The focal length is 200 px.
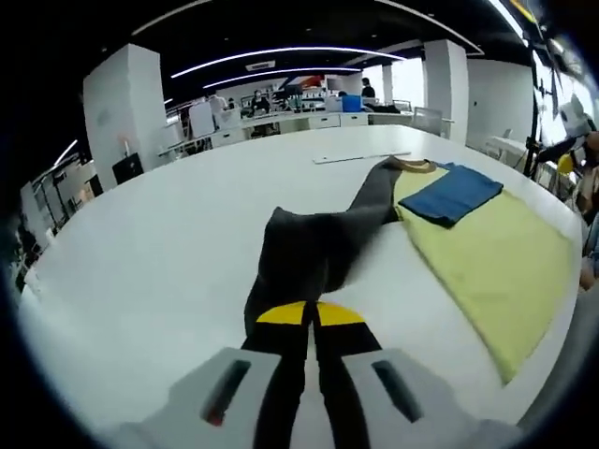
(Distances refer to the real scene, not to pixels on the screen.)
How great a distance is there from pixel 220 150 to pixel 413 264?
93.9 centimetres

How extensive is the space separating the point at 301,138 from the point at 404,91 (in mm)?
5707

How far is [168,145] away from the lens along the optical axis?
5.793ft

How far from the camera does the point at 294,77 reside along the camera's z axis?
5340 millimetres

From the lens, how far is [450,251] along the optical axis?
0.609ft

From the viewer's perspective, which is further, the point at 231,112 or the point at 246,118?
the point at 246,118

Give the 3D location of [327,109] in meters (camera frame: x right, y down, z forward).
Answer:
(0.283, -1.712, 2.713)

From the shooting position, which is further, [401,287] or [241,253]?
[241,253]

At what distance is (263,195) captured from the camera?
358mm

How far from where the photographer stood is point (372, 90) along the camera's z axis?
12.782 feet

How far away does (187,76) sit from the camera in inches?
142.09

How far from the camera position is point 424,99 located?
374.8 centimetres

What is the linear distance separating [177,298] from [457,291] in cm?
29.2

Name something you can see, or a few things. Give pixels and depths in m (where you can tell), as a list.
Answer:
- bare white table (140, 262): 0.226 m
- dark grey sleeve (309, 253)

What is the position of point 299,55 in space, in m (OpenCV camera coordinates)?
(-0.262, -4.942, 4.398)

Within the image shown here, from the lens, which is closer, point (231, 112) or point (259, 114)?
point (231, 112)

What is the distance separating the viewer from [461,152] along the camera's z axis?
22.23 inches

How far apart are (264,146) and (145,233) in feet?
1.910
